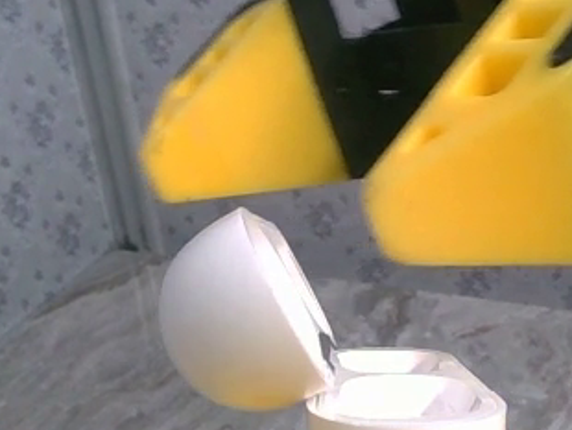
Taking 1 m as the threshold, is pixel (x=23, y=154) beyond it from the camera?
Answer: Nope
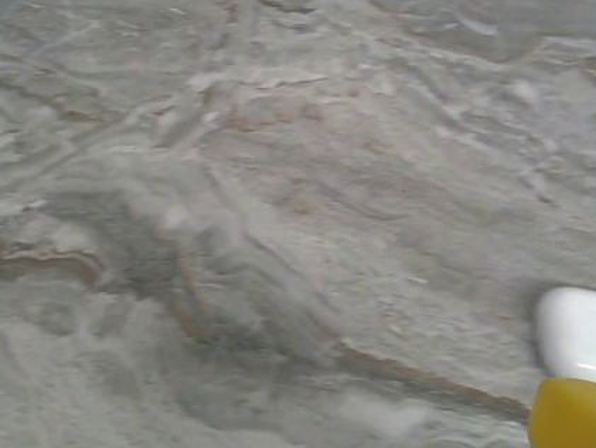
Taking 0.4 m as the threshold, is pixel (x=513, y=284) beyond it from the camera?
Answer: Nope
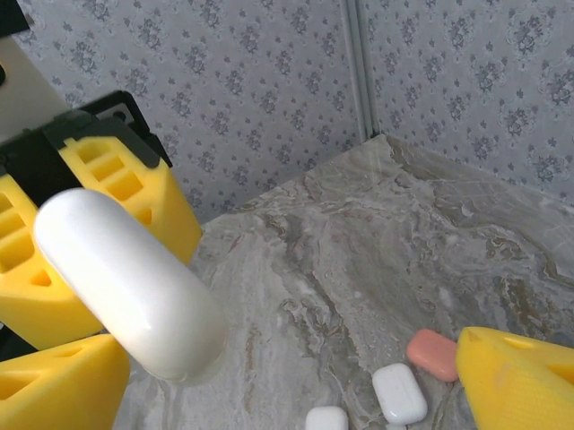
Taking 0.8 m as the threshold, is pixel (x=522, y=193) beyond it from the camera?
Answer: Nope
